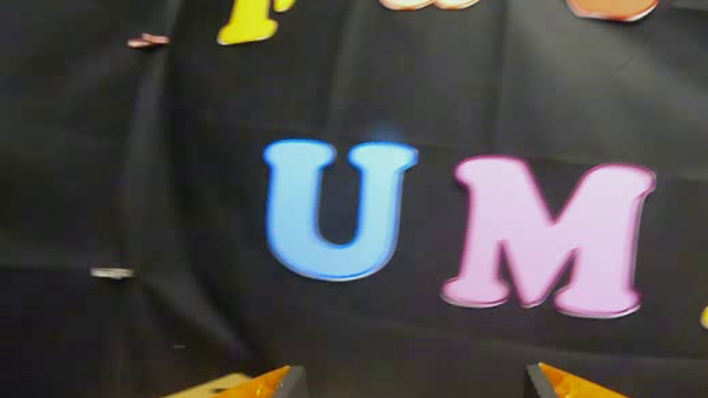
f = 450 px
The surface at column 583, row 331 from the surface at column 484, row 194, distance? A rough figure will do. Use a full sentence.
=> Going straight from the surface at column 583, row 331 to the surface at column 484, row 194 covers 333 mm.
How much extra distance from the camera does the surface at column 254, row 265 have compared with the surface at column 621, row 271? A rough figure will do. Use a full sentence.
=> In this image, the surface at column 254, row 265 is behind the surface at column 621, row 271 by roughly 358 mm.
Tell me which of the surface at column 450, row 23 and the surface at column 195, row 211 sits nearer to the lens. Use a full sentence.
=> Weighing the surface at column 450, row 23 against the surface at column 195, row 211 for camera distance, the nearer is the surface at column 450, row 23.
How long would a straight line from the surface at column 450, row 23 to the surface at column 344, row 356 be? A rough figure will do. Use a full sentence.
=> The surface at column 344, row 356 lies at a distance from the surface at column 450, row 23 of about 802 mm.
